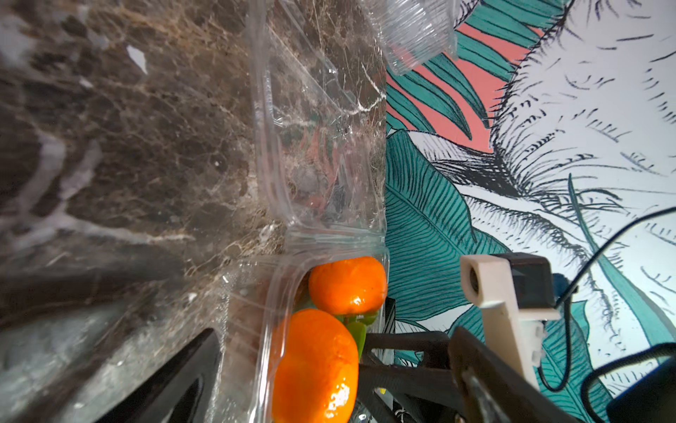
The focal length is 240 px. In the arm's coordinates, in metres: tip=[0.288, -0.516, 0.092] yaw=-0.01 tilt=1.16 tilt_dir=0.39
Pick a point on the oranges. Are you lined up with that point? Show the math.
Oranges: pixel (348, 286)
Spot straight below the gripper: (211, 301)
Gap right in the image ~ 0.082 m
Gap up in the image ~ -0.016 m, after correcting for the viewing angle (in raw pixels, the point is above the landing spot)
Image right, in the arm's axes = (cos(yaw), sin(yaw)) = (cos(-0.01), sin(-0.01)) = (1.000, -0.010)
Image up, in the arm's axes = (-sin(yaw), cos(yaw)) = (0.010, 1.000)
Move = gap right * image right + gap up * image up = 0.082 * (1.000, -0.010) + (-0.016) * (0.010, 1.000) = (0.082, -0.017) m
Goal = tip + move = (0.288, -0.516) + (0.082, -0.017) = (0.370, -0.533) m
Distance to move = sqrt(0.082**2 + (-0.017)**2) = 0.084 m
Lined up (within 0.02 m)? 0.084 >= 0.02, so no
